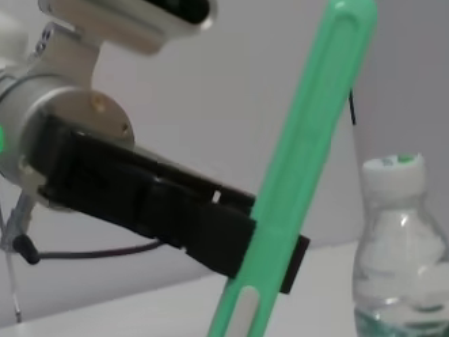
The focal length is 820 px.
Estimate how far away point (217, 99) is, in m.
0.88
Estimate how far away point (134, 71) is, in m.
0.85
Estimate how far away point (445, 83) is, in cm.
76.3
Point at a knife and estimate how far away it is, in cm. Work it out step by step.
Pixel: (286, 224)
Opposite edges: (261, 190), (308, 207)
Apparent size = sqrt((308 - 261)^2 + (207 - 190)^2) = 50 px
Real size: about 2.1 cm
Depth = focal length * real size / apparent size = 820 * 2.1 / 50 = 34.4 cm
